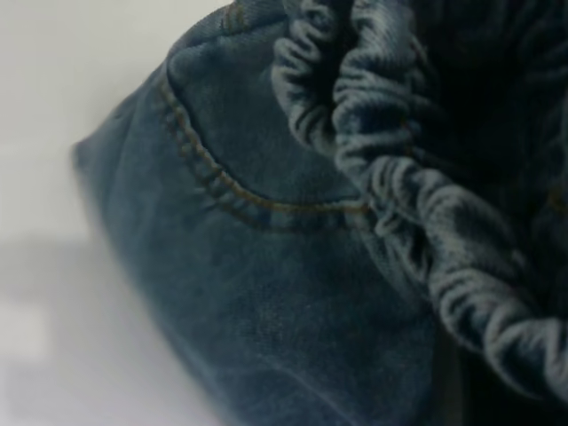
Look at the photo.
the surface at (67, 52) range from camera:
14.7 inches.
the surface at (64, 54) distance from lens:
14.6 inches.
camera-to-surface at (48, 100) distance:
14.2 inches.
the surface at (60, 167) camera range:
13.6 inches.
depth of the surface at (3, 43):
14.2 inches.
the surface at (27, 25) z-depth:
14.5 inches.
